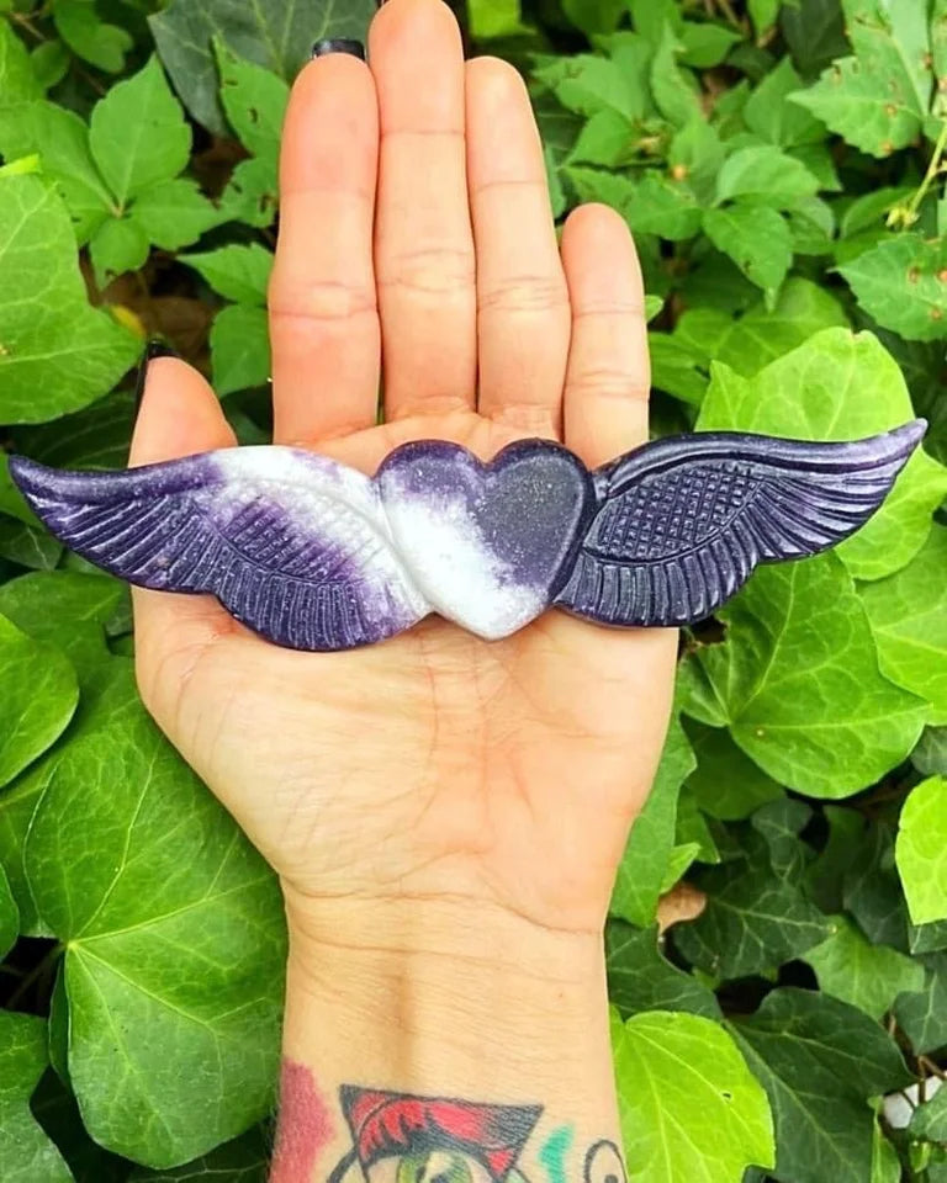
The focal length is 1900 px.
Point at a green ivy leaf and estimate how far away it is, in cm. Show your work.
Location: (157, 943)
Endpoints: (116, 658), (197, 1154)
Apparent span = √((197 − 116)² + (1154 − 658)²) = 503 px
True span ≈ 9.5 cm
Distance = focal length × true span / apparent span = 1900 × 9.5 / 503 = 35.9 cm
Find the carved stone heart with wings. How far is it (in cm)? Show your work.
Location: (466, 530)
Endpoints: (65, 542), (879, 505)
Apparent span = √((879 − 65)² + (542 − 505)²) = 815 px
True span ≈ 15.3 cm
Distance = focal length × true span / apparent span = 1900 × 15.3 / 815 = 35.7 cm
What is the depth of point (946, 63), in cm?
43.2
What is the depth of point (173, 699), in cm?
35.8
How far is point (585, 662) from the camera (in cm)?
36.6
